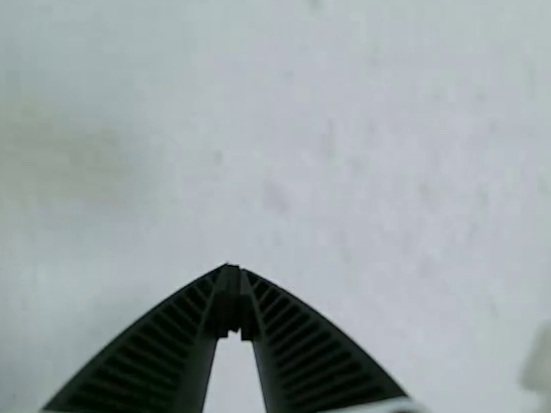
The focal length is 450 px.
The camera's distance to the point at (401, 204) is greater than its distance to the point at (178, 369) by 9 centimetres.
From where the picture was taken, the point at (541, 333) is about 19 centimetres away.
Along the camera's viewing axis, the point at (4, 410) is 19 centimetres out.
As far as I can tell, the point at (156, 345) is 10 centimetres from the camera.
The distance from the camera to the point at (91, 278) comes out to 18 centimetres.
The distance from the camera to the point at (502, 195) comes out to 18 centimetres.
